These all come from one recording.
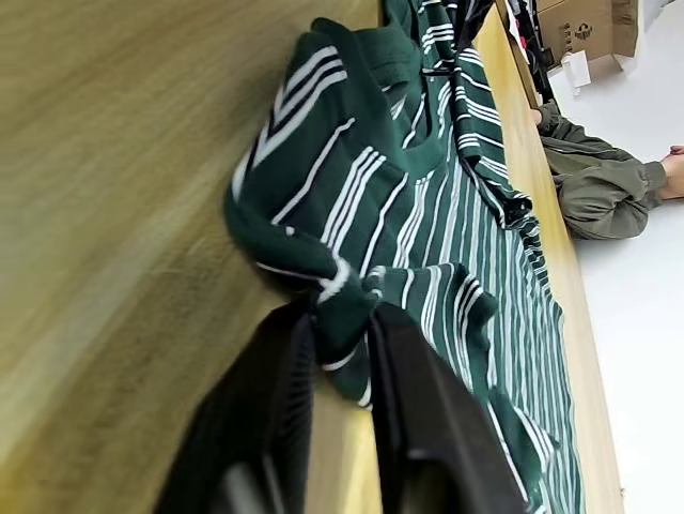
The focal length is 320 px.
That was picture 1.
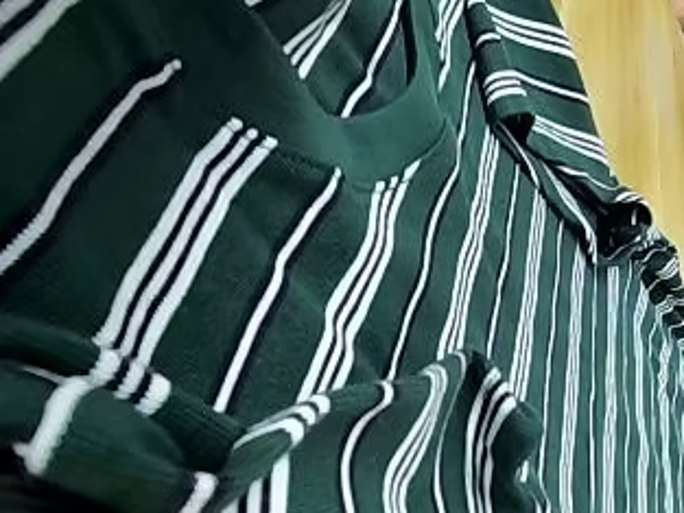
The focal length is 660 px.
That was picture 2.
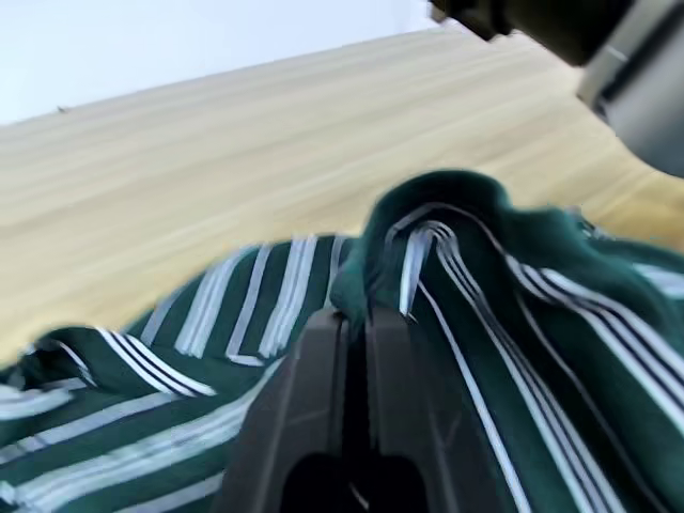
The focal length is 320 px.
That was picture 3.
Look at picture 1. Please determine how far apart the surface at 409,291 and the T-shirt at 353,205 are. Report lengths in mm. Somewhere around 47 mm.
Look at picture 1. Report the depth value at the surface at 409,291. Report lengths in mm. Roughly 141 mm from the viewpoint.
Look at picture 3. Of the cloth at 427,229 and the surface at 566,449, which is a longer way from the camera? The more distant is the cloth at 427,229.
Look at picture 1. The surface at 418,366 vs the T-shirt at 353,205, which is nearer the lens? The surface at 418,366 is the nearer one.
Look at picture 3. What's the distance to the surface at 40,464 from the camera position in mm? Approximately 112 mm.
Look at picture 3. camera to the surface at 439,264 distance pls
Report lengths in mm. The depth is 117 mm.
